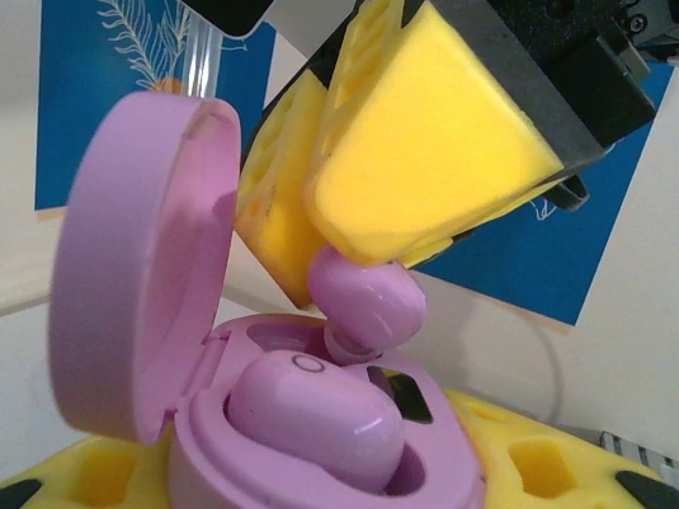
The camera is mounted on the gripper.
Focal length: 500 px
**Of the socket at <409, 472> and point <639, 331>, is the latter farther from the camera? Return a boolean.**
True

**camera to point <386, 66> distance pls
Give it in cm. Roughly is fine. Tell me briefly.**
Around 7 cm.

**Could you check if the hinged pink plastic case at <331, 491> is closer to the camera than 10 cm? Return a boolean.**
True

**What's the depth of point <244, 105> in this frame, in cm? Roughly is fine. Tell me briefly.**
Somewhere near 81 cm.

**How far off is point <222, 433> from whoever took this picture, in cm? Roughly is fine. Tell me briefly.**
About 7 cm.

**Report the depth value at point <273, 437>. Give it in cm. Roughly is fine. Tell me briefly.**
Somewhere near 7 cm.

